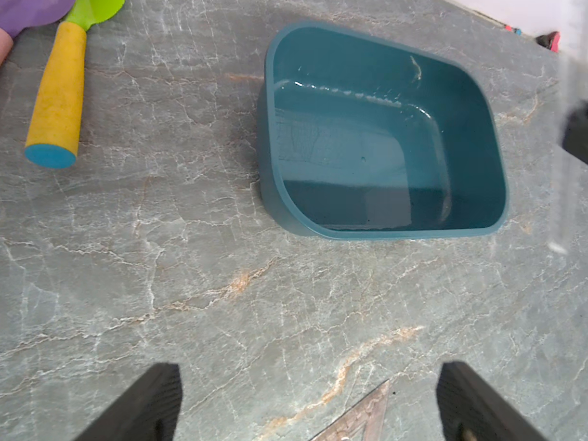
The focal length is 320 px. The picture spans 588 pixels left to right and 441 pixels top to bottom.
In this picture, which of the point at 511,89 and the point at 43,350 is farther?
the point at 511,89

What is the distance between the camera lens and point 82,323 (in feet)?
0.704

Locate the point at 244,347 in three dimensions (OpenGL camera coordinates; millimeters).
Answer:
(-37, -88, -251)

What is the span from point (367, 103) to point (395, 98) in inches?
1.37

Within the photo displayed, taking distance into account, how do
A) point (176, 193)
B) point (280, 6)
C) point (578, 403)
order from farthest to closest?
point (578, 403) → point (280, 6) → point (176, 193)

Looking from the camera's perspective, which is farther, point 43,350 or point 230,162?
point 230,162

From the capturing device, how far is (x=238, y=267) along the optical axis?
10.18 inches

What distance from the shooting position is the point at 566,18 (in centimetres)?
51.2

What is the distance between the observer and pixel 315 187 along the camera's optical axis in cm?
29.4

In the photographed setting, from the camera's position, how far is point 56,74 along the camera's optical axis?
206 millimetres

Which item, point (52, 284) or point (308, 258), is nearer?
point (52, 284)

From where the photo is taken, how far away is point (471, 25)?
45.0 cm

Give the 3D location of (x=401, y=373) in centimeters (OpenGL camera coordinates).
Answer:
(9.7, -12.8, -30.0)

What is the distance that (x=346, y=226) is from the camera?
0.301m

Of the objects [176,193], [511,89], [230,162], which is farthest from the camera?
[511,89]

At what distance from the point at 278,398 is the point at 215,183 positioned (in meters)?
0.162

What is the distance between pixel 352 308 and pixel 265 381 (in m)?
0.092

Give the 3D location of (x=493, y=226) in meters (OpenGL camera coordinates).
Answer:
(0.181, -0.004, -0.291)

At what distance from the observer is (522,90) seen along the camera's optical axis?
470 millimetres

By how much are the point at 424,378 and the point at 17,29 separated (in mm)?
415

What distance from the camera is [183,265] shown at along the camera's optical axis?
0.798ft

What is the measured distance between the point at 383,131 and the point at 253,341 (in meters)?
0.230

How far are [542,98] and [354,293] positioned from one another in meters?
0.460
